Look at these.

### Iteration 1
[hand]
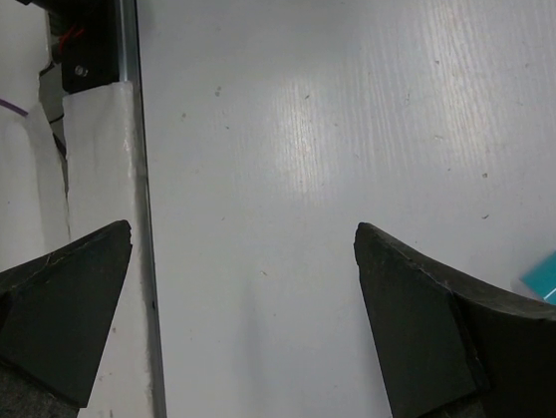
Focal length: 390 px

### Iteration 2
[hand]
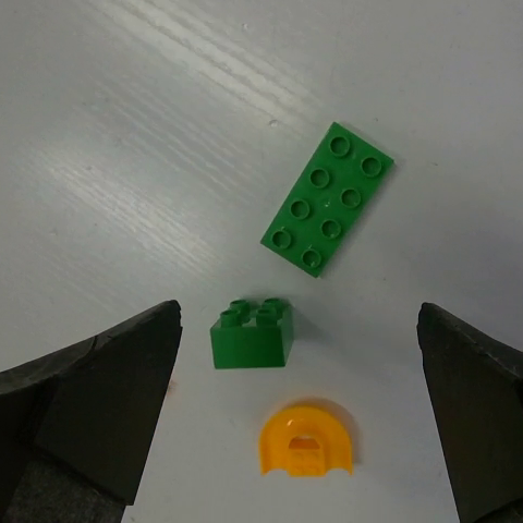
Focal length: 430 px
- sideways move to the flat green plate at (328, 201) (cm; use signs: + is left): -1.2
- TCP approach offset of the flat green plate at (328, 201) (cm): 6.0

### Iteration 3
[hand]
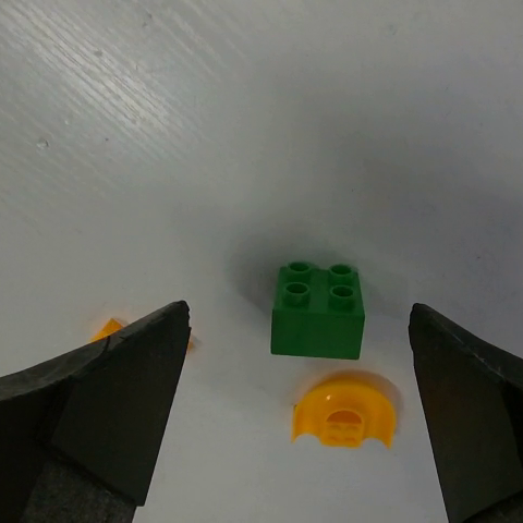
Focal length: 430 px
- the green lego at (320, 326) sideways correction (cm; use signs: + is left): -0.8
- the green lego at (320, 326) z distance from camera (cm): 14.6

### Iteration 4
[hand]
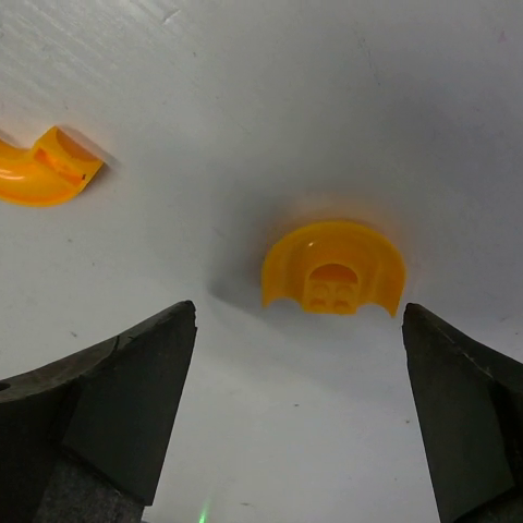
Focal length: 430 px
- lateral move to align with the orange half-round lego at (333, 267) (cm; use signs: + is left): -1.2
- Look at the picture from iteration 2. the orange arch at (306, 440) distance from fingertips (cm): 10.3
